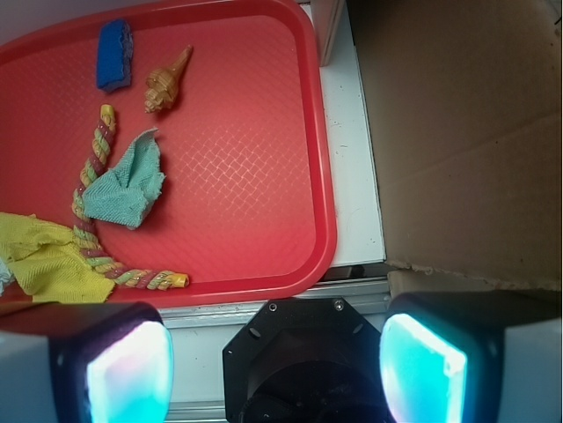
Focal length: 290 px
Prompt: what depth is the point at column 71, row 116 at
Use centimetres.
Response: 29.0 centimetres

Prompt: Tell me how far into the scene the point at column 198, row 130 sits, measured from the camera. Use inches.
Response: 11.3 inches

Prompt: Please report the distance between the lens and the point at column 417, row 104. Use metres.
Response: 0.201 metres

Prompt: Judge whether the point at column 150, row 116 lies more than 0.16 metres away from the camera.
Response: yes

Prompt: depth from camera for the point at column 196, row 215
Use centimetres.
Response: 28.3 centimetres

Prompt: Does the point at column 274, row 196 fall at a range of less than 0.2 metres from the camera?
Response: no

